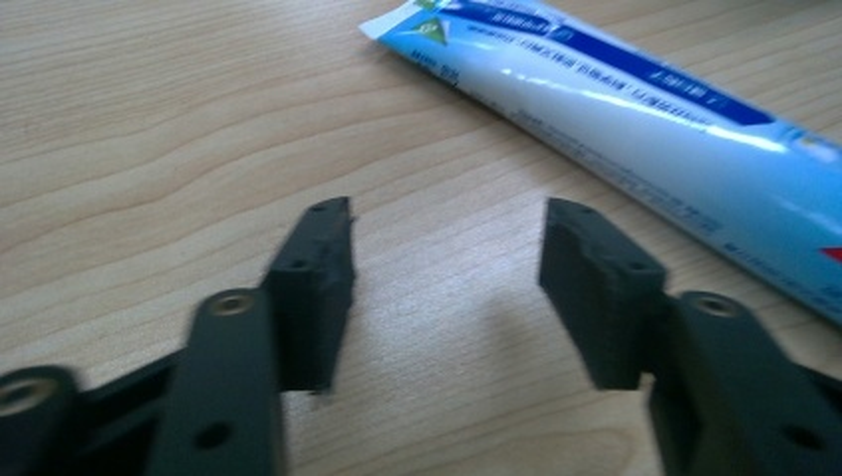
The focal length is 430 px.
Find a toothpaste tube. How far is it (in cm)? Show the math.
Position in the image: (729, 171)
Edges: (601, 175), (668, 65)
Size in pixels = √((668 − 601)² + (175 − 65)²) = 129 px
Physical size ≈ 3.6 cm
Depth = focal length × physical size ÷ size in pixels = 430 × 3.6 ÷ 129 = 12.0 cm
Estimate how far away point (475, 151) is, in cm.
14.5
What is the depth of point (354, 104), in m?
0.149
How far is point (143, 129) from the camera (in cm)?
13.9
